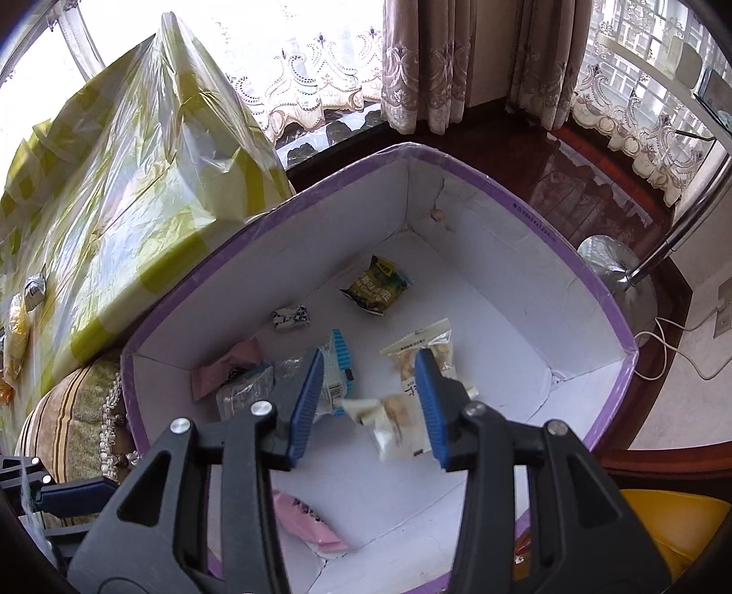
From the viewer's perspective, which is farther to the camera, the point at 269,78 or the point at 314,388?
the point at 269,78

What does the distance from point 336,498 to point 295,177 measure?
104.1cm

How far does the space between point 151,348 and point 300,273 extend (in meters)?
0.154

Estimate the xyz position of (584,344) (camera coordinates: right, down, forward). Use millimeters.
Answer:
(167, 47, 169)

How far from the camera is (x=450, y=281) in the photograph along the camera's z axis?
27.5 cm

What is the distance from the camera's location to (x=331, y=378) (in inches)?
8.40

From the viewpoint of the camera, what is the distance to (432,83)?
773mm

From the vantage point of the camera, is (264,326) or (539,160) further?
(539,160)

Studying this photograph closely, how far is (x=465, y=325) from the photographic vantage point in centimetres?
25.6

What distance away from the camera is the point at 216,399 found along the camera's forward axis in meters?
0.226

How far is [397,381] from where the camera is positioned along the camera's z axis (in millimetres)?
234

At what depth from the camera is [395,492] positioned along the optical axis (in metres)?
0.194

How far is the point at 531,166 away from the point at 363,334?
127.4 cm

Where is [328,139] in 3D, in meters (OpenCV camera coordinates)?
(-0.169, -0.586, 1.016)

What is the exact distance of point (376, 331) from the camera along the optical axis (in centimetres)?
25.7

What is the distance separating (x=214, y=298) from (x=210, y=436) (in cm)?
16.1

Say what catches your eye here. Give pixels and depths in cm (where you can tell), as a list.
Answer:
- cream-white packet (394,421): 20.2 cm
- box (540,215)

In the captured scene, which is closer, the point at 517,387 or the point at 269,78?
the point at 517,387
